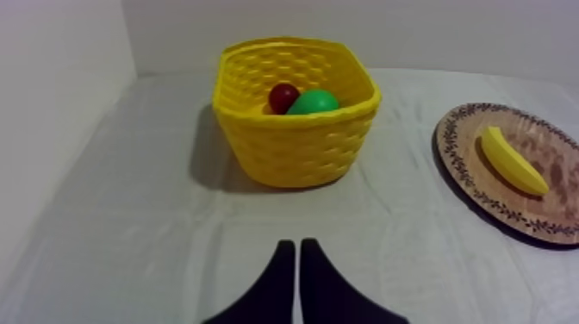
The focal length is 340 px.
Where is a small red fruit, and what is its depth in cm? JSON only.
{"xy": [283, 96], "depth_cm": 48.1}
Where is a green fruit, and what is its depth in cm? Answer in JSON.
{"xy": [312, 102], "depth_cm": 42.0}
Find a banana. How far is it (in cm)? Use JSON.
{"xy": [513, 162], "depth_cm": 36.2}
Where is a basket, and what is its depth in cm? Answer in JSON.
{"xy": [293, 146], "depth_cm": 33.5}
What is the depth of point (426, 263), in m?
0.298
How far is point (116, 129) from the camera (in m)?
0.528
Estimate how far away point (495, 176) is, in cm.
38.2
